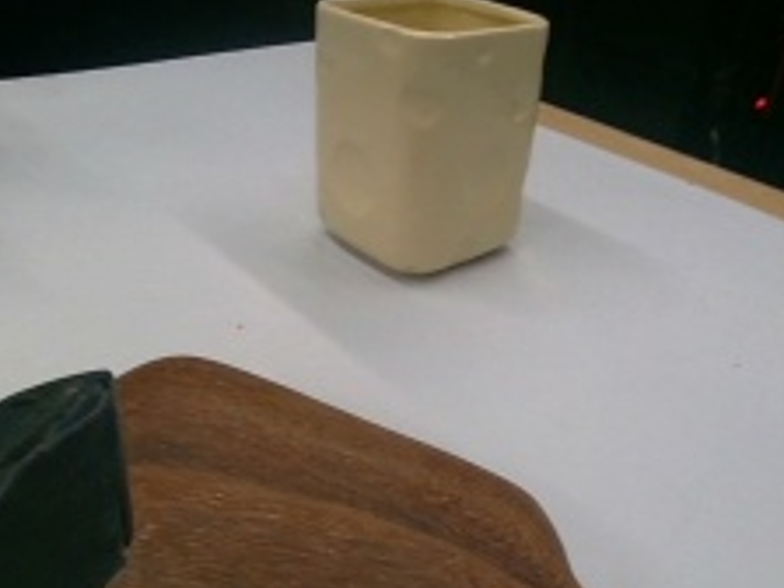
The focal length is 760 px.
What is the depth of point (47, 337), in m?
0.30
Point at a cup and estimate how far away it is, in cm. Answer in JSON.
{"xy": [432, 124], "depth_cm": 30.7}
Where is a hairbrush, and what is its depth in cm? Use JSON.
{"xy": [330, 558], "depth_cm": 16.3}
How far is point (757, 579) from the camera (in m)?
0.22
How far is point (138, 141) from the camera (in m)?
0.47
